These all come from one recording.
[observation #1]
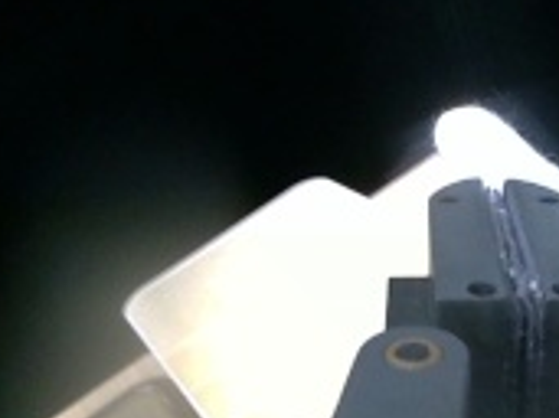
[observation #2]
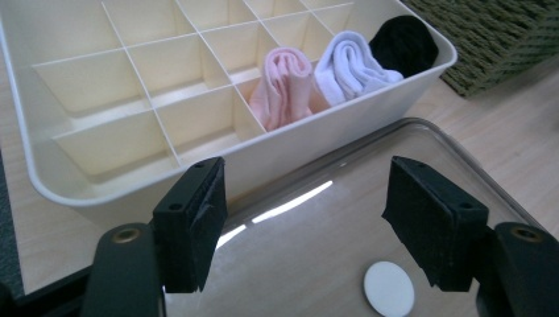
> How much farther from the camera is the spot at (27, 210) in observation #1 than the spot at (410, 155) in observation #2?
1.12 m
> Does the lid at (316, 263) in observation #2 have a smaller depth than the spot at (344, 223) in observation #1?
Yes
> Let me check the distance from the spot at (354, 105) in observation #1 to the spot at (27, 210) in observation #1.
0.71 m
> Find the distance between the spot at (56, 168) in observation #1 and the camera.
1.39 m
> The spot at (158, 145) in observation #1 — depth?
1.46 m
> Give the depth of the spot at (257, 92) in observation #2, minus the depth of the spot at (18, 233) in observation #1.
-1.18 m
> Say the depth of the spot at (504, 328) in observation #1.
0.08 m
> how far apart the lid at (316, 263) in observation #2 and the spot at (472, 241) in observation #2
0.14 m
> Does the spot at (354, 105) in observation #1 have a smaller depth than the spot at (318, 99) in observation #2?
No
